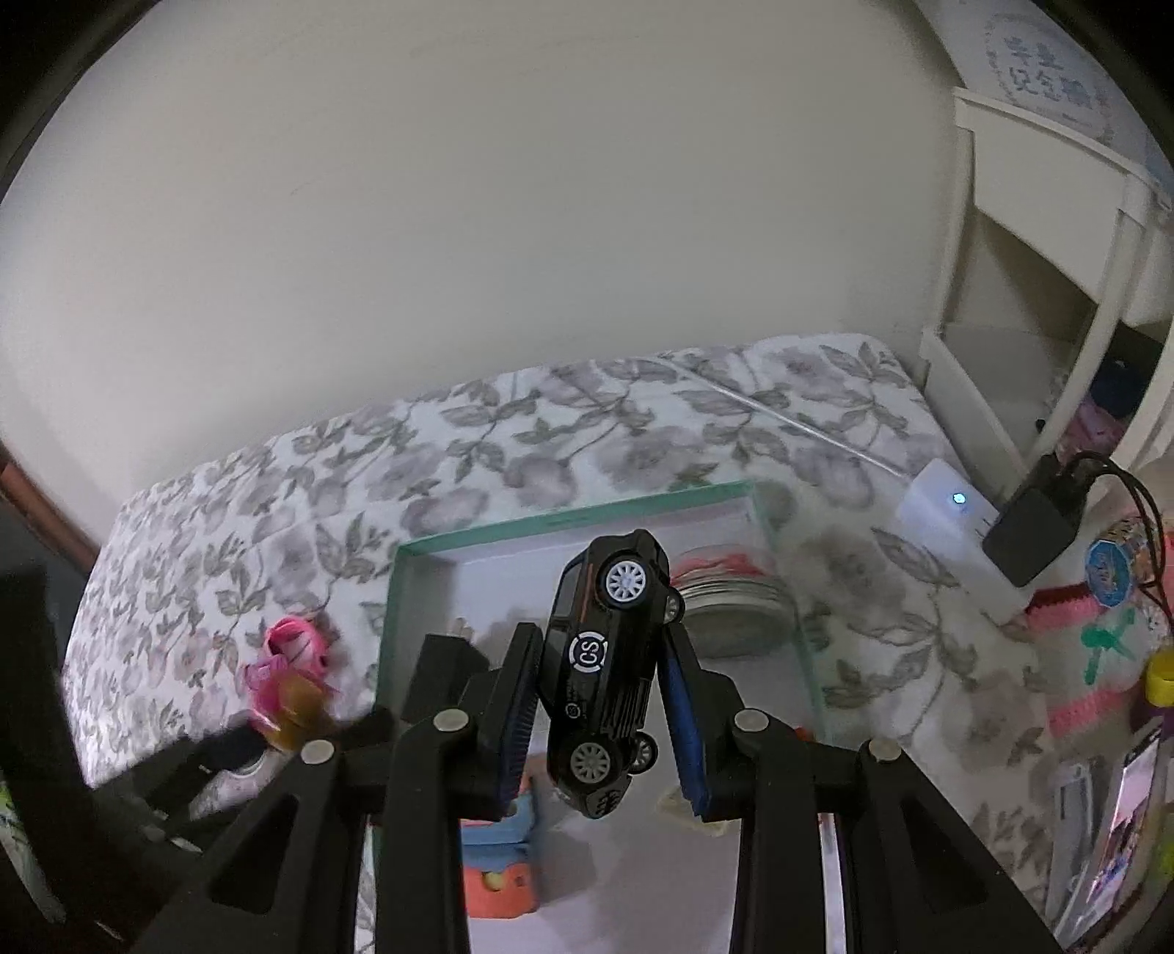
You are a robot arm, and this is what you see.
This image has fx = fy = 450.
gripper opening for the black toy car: 1.1 inches.
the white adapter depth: 8.6 inches.
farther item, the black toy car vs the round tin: The round tin.
